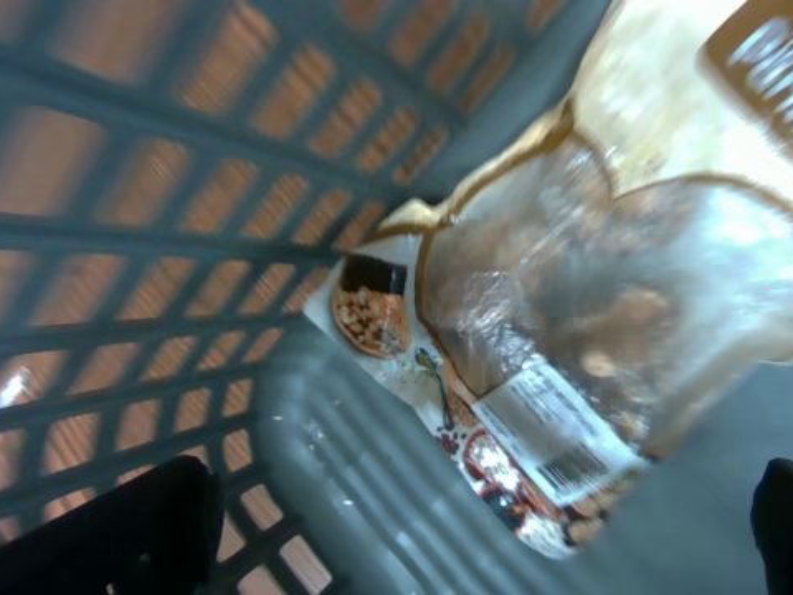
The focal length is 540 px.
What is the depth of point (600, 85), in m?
0.181
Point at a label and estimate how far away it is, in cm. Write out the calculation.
Position in the image: (572, 455)
Endpoints: (503, 384), (604, 487)
Span in pixels = √((604 − 503)² + (487 − 384)²) = 144 px
Real span ≈ 4.8 cm
Distance from the camera = focal length × real span / span in pixels = 540 × 4.8 / 144 = 18.0 cm
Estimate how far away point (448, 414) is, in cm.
20.0
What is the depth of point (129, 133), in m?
0.115
